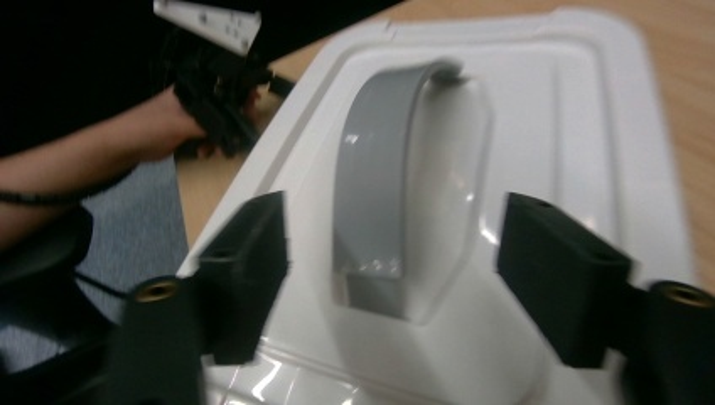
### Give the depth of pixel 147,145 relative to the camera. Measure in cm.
I'd say 35.6cm.

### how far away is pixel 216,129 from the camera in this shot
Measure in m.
Depth: 0.323m.

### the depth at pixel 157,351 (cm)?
That's 5.4cm.

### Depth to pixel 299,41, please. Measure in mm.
542mm from the camera.

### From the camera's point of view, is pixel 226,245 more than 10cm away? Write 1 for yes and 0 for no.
0

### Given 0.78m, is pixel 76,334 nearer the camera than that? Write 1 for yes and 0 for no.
1

